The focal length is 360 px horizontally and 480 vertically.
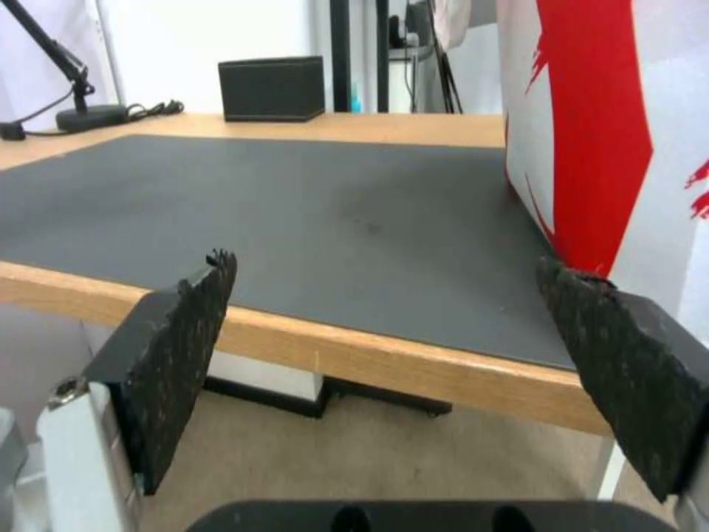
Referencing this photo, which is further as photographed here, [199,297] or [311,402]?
[311,402]

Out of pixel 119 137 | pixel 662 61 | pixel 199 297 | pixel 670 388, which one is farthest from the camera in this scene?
pixel 119 137

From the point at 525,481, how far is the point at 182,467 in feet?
3.417

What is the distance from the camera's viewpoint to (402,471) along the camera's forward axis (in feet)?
3.547

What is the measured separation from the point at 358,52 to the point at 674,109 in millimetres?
1238

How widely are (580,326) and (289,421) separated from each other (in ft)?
4.030

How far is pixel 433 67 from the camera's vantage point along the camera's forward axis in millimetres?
2689

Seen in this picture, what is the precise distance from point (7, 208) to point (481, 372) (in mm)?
558

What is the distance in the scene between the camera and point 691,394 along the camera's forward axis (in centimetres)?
7.3

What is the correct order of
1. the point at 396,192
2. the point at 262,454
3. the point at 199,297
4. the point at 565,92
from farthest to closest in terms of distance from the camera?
the point at 262,454, the point at 396,192, the point at 565,92, the point at 199,297

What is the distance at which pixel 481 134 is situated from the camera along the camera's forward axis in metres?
0.627

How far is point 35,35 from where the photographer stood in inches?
31.22

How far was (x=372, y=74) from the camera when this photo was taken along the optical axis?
149.0 centimetres

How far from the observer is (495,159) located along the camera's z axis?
1.642ft

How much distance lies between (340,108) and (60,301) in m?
0.822

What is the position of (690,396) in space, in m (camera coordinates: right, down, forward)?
(0.068, 0.019, 0.073)

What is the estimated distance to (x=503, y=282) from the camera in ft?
0.877

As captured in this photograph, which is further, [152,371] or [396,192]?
[396,192]

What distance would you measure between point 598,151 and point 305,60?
2.204ft

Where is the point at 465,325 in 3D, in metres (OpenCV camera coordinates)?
(0.069, 0.027, 0.231)

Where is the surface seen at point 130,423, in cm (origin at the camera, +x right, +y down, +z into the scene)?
(-4.8, 2.4, 7.5)

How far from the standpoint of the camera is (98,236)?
362 millimetres

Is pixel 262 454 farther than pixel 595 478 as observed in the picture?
Yes
